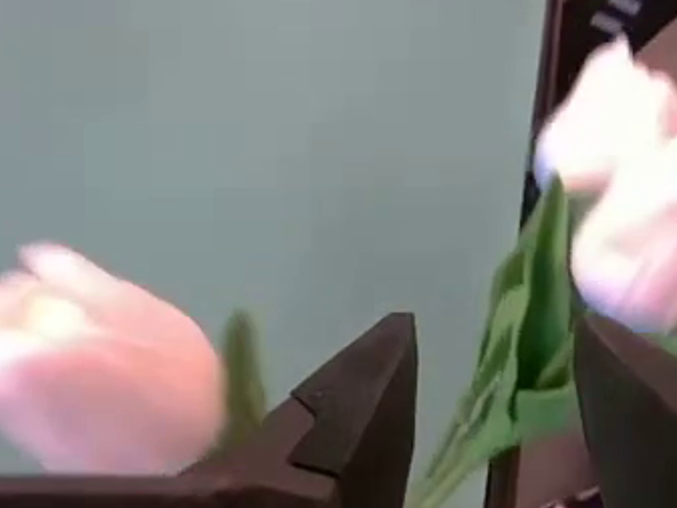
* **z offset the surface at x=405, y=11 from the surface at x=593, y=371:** 48 cm
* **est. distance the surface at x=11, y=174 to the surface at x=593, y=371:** 42 cm
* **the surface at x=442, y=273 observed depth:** 48 cm
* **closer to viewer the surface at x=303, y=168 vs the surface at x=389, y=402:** the surface at x=389, y=402
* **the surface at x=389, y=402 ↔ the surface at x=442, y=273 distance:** 41 cm
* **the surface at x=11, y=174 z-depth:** 44 cm
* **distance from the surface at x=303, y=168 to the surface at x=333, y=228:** 5 cm
